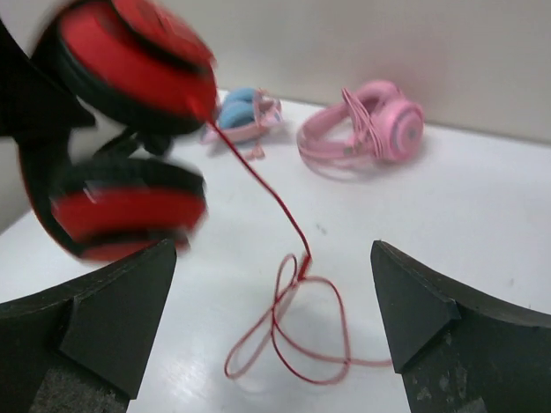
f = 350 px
* **lens-to-point (539, 49) distance:** 48.3 cm
* **point (493, 34)–point (491, 203) distance:** 25.2 cm
* **point (310, 366) camera distance:** 40.6 cm
* **camera proximity point (380, 391) vs point (491, 203):** point (380, 391)
